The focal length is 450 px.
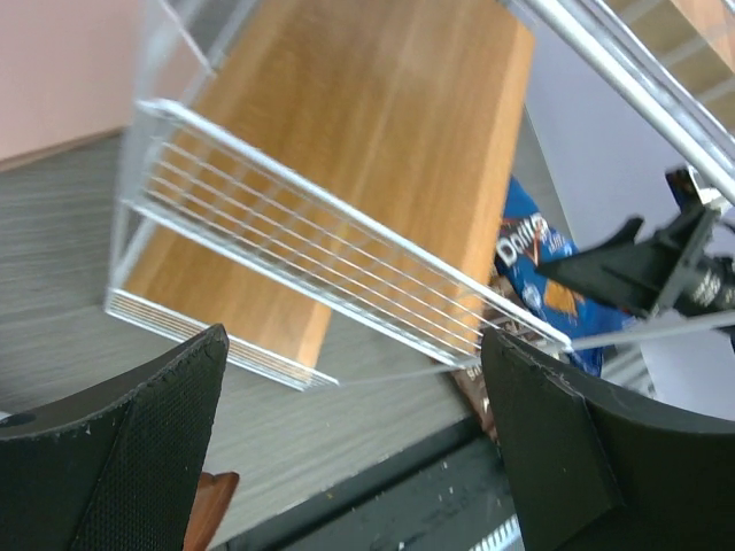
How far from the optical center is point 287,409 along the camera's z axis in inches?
17.51

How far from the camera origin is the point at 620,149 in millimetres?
775

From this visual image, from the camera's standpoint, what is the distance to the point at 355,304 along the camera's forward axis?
0.230 m

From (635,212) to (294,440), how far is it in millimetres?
688

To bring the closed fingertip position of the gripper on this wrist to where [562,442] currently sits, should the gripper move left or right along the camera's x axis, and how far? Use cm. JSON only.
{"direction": "right", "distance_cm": 4.2}

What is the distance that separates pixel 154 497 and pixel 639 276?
1.282 feet

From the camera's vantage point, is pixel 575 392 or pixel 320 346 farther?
pixel 320 346

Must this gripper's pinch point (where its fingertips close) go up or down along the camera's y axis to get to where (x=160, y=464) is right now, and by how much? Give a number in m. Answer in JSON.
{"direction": "down", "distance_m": 0.021}

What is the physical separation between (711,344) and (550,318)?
35.1 cm

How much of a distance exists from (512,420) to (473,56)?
0.946 feet

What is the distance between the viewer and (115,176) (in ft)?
1.353

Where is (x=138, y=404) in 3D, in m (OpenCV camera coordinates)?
(-0.044, 0.024, 0.085)

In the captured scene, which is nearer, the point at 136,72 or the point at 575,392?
the point at 575,392

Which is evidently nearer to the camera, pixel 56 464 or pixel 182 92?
pixel 56 464

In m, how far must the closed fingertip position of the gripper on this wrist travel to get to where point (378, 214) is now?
0.112

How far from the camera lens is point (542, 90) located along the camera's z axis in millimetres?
871

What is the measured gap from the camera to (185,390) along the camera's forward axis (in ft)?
0.357

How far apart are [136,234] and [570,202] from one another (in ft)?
2.508

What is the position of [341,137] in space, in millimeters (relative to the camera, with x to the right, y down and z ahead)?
(-15, -77, 247)

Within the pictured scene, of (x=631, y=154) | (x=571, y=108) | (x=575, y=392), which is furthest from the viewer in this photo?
(x=571, y=108)

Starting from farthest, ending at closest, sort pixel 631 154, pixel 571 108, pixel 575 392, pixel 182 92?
pixel 571 108 > pixel 631 154 > pixel 182 92 > pixel 575 392

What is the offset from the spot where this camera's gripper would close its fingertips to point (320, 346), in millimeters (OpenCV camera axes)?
(-47, 54, 331)

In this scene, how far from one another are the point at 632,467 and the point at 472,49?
0.325m

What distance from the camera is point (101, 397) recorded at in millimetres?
84

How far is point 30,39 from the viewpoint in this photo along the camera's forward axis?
1.304 ft

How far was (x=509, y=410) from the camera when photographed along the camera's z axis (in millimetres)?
120

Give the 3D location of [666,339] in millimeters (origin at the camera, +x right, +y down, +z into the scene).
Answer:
(520, 107, 778)
